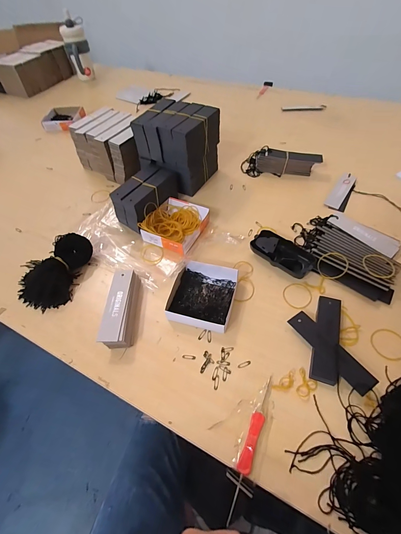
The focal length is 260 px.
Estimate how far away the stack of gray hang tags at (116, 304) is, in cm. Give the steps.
Edge pixels: (128, 269), (113, 348)
Actual span: about 12.8 cm
Apparent span = sqrt((128 - 113)^2 + (348 - 269)^2) = 80 px
Distance = focal length * actual span / apparent span = 260 * 12.8 / 80 = 41.6 cm
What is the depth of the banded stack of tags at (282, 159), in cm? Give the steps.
Edge pixels: (242, 162), (322, 162)
Actual span: about 19.3 cm
Apparent span = 322 - 242 = 80 px
Distance = focal length * actual span / apparent span = 260 * 19.3 / 80 = 62.7 cm
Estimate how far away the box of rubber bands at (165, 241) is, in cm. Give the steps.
Edge pixels: (140, 229), (190, 249)
Actual span: about 10.8 cm
Apparent span = sqrt((190 - 140)^2 + (249 - 229)^2) = 54 px
Distance = focal length * actual span / apparent span = 260 * 10.8 / 54 = 52.0 cm
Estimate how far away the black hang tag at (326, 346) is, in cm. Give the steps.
Edge pixels: (332, 298), (323, 383)
Actual span: about 12.4 cm
Apparent span = sqrt((332 - 323)^2 + (383 - 298)^2) = 85 px
Distance = focal length * actual span / apparent span = 260 * 12.4 / 85 = 37.9 cm
